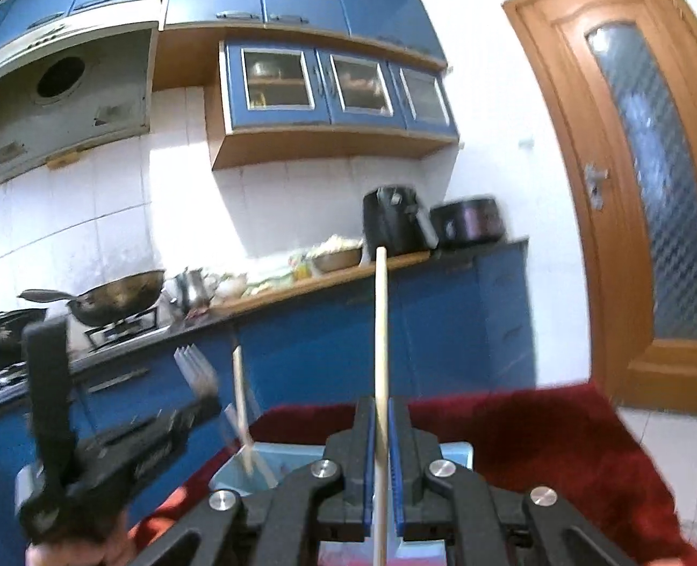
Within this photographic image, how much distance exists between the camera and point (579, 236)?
1.099 m

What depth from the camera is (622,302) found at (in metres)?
0.970

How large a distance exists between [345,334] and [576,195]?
3.487 ft

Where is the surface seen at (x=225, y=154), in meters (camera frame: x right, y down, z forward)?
(-0.443, -0.466, 1.066)

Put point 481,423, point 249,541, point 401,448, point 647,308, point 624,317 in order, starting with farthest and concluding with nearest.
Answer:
point 624,317, point 647,308, point 481,423, point 401,448, point 249,541

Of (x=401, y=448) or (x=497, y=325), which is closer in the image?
(x=401, y=448)

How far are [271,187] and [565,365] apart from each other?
4.958 ft

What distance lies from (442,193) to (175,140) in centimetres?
130.0

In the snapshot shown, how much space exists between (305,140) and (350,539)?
1.247 meters

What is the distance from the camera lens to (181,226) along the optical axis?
109.7cm

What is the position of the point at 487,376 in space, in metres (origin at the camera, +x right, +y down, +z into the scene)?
(0.531, 0.354, 1.148)

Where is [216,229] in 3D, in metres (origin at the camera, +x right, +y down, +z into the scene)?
(-0.497, -0.209, 1.167)

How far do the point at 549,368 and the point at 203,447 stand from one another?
145.6 cm

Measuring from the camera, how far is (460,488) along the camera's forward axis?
0.065 meters

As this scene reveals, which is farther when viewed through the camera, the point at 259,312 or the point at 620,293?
the point at 620,293

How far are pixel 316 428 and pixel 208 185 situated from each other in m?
1.037

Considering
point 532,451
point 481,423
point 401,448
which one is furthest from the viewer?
point 481,423

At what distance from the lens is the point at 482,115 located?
1.335 metres

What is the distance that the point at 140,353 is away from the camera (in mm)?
575

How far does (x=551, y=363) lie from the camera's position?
129.7 cm

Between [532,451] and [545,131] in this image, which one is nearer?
[532,451]

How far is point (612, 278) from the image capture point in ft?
3.265

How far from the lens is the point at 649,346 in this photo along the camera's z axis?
2.883ft
